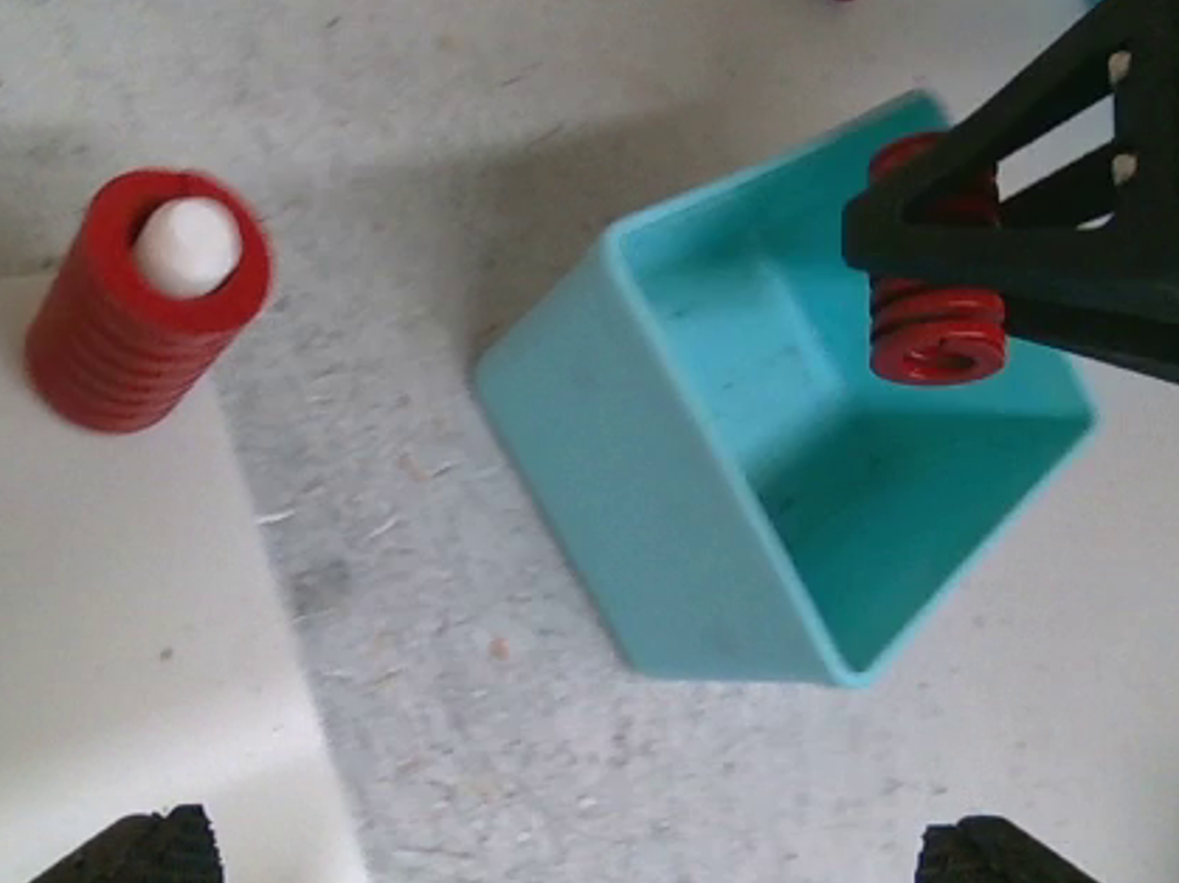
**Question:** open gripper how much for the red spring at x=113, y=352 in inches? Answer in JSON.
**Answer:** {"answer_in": 1.1}

